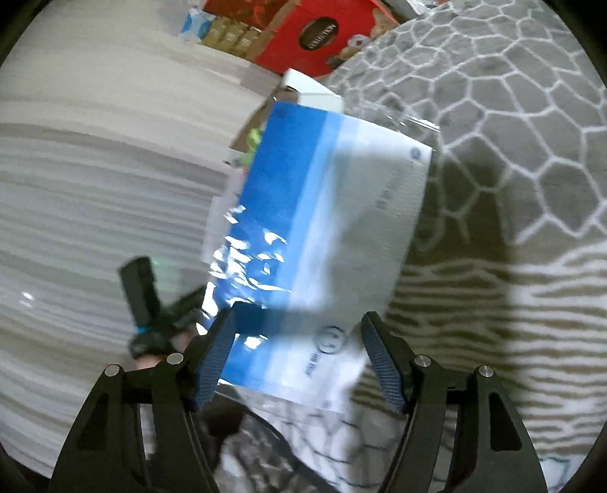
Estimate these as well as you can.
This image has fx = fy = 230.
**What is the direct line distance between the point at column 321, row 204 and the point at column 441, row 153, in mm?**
77

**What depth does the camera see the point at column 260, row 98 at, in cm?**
49.9

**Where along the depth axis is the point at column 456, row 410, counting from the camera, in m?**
0.069

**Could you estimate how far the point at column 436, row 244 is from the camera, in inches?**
4.1

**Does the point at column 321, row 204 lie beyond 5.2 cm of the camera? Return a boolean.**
true

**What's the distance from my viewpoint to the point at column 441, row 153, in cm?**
10.6

